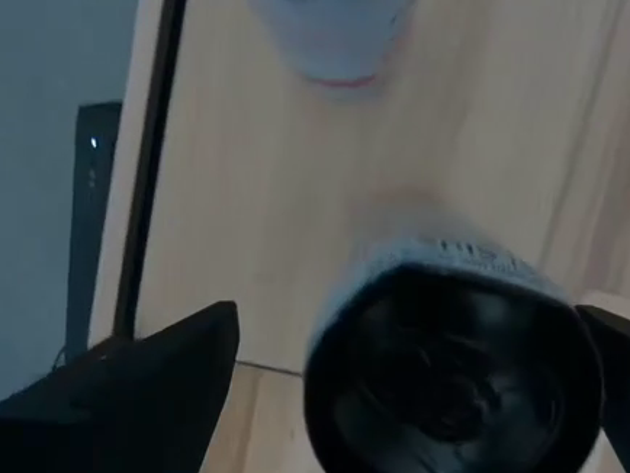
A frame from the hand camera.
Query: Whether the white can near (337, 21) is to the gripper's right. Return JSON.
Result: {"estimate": false}
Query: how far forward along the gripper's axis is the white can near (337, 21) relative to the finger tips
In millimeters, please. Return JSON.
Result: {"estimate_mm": 29}
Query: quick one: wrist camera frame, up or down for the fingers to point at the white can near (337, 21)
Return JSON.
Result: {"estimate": "up"}
